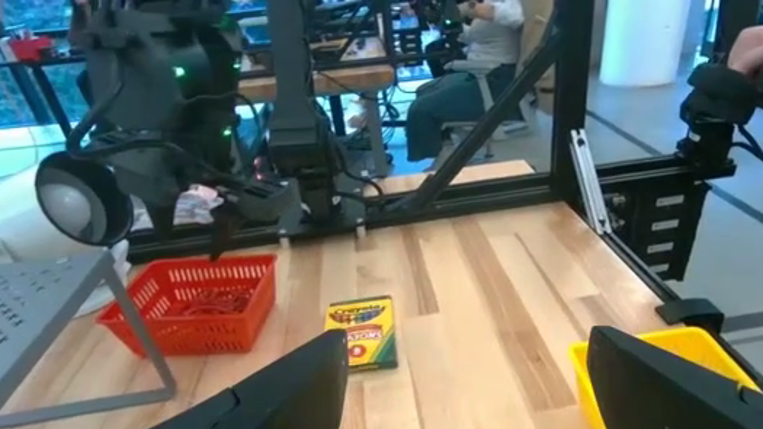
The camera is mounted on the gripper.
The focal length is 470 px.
Question: Give the along-axis distance from the fingertip plane to the crayon box located at (362, 333).
Answer: 32.9 centimeters.

Question: left or right of the jaws: the crayon box located at (362, 333)
Answer: Left.

